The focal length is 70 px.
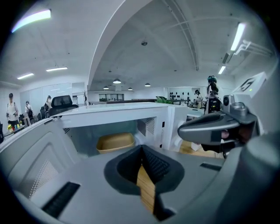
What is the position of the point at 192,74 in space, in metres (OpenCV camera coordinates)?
(3.916, -2.891, 3.826)

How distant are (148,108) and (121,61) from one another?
15.151 ft

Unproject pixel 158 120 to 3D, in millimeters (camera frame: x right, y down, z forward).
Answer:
(58, 28, 213)

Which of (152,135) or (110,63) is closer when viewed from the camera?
(152,135)

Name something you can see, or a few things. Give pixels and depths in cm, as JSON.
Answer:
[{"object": "tan food container", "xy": [115, 142], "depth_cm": 30.3}]

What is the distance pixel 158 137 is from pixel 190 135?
0.154m

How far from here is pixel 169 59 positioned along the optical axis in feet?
10.289

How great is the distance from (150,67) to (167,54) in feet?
5.585

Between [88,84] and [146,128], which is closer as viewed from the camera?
[146,128]

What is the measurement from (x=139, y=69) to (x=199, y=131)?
18.301 feet

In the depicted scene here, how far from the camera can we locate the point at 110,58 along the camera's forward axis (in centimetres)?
291.8

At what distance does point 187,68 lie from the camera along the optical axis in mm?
3701

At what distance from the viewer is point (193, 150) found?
290 mm

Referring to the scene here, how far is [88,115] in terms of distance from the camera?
12.6 cm

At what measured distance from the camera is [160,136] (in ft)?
0.782

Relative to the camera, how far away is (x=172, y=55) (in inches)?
107.26

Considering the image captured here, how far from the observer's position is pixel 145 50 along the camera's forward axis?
258.3cm

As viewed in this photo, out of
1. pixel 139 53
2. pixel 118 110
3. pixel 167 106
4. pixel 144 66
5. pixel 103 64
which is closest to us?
pixel 118 110
